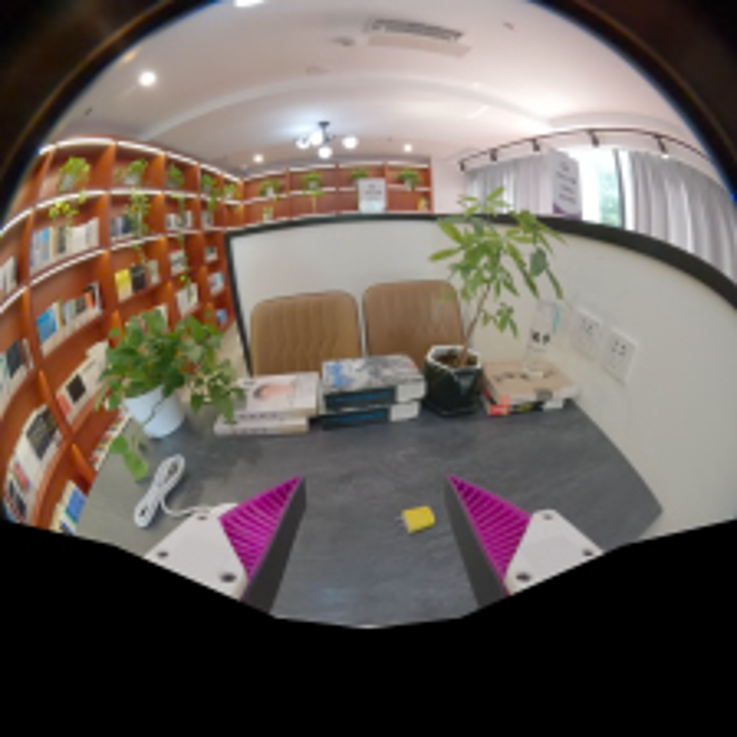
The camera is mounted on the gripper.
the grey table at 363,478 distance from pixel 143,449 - 54 centimetres
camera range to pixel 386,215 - 143 centimetres
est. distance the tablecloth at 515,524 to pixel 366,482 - not in the image
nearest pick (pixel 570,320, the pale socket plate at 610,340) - the pale socket plate at 610,340
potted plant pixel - 159,363
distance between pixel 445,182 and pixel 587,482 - 498 centimetres
